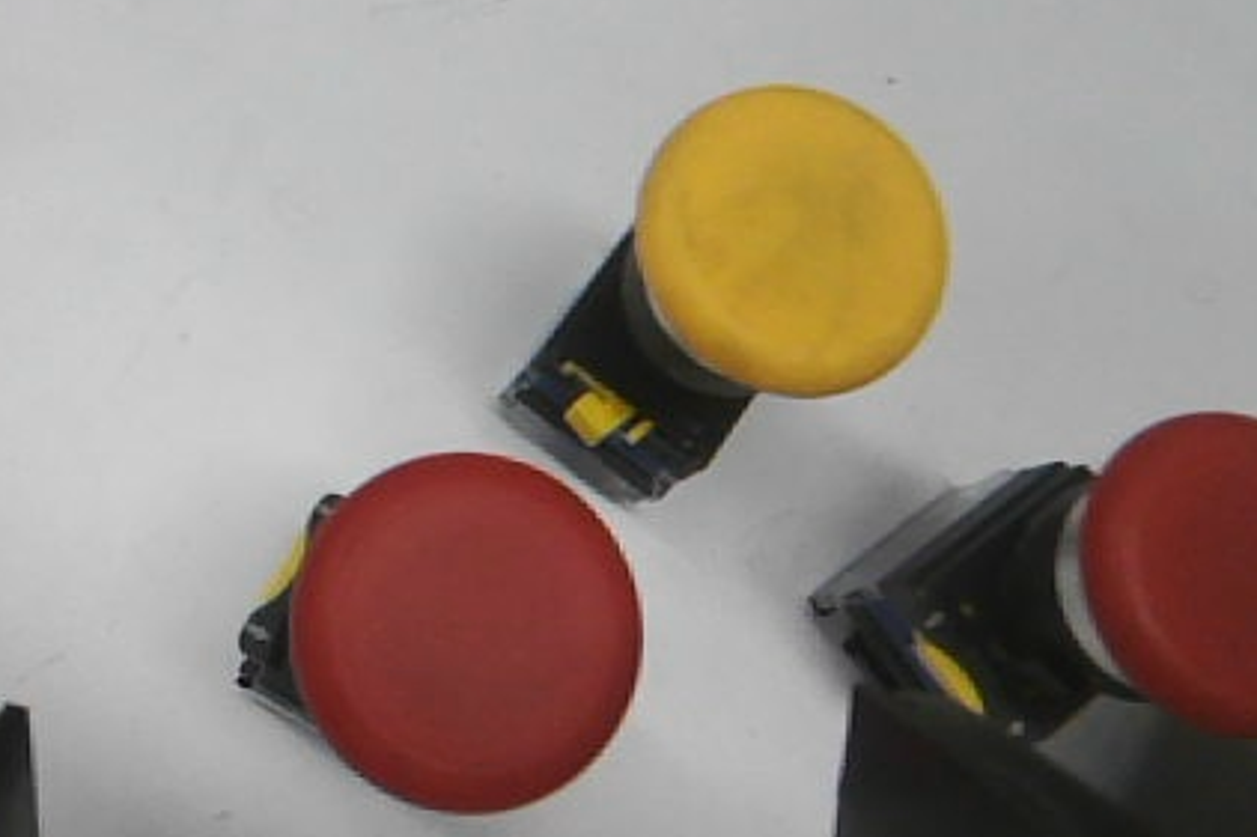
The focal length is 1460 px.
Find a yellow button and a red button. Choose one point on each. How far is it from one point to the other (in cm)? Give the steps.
Yellow button: pixel (787, 227), depth ≈ 17.3 cm
Red button: pixel (466, 615), depth ≈ 15.6 cm
Offset across the image ≈ 5.8 cm
Depth offset = 17.3 − 15.6 = 1.7 cm
Straight-line distance = √(offset across the image² + depth offset²) = √(5.8² + 1.7²) = 6.0 cm
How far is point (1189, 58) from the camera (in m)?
0.28
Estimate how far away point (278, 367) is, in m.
0.23
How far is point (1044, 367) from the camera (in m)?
0.26
